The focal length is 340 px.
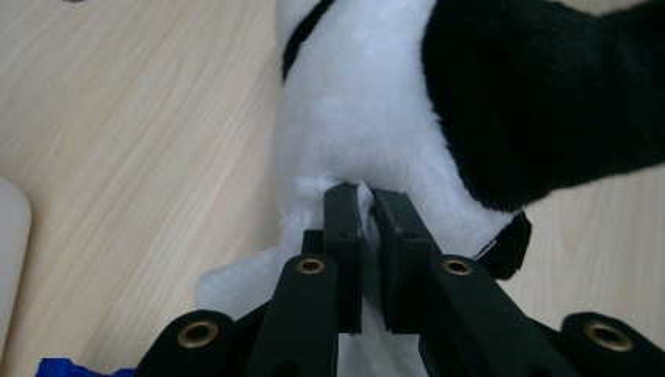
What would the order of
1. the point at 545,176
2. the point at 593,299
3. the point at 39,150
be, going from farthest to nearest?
the point at 39,150 > the point at 593,299 > the point at 545,176

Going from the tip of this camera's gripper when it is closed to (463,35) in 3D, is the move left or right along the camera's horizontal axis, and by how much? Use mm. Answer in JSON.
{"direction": "right", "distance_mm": 34}

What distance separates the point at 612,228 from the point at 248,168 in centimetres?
23.3

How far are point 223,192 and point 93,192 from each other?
0.304 ft

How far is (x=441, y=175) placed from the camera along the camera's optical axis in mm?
98

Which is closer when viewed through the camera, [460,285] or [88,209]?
[460,285]

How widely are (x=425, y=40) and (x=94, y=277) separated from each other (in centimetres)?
23.1

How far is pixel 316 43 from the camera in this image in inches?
5.44

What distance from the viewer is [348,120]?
11.7 cm

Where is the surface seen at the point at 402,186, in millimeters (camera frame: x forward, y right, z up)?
(99, 20, 1)

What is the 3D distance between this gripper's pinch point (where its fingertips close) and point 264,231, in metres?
0.12

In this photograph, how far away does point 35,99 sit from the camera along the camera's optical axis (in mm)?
268

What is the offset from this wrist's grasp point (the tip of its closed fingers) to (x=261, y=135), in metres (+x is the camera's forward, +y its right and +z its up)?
(0.130, -0.061, 0.045)

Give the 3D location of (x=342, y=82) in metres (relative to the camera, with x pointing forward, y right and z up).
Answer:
(0.127, 0.004, 0.040)

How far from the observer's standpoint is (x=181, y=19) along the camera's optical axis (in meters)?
0.29

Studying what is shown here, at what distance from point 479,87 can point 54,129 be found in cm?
29.8

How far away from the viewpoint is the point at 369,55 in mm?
125

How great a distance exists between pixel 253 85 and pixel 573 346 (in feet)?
0.83

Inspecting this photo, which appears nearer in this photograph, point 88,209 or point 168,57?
point 88,209

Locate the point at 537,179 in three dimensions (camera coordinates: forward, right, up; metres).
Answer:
(0.107, 0.065, 0.003)

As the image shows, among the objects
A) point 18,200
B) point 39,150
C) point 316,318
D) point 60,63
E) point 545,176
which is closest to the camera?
point 316,318

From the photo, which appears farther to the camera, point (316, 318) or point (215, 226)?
point (215, 226)

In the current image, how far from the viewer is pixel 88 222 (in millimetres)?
226

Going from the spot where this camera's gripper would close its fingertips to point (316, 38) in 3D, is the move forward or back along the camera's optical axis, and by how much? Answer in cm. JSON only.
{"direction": "forward", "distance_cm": 2.6}

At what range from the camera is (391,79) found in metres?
0.12

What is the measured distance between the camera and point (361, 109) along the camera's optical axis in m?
0.12
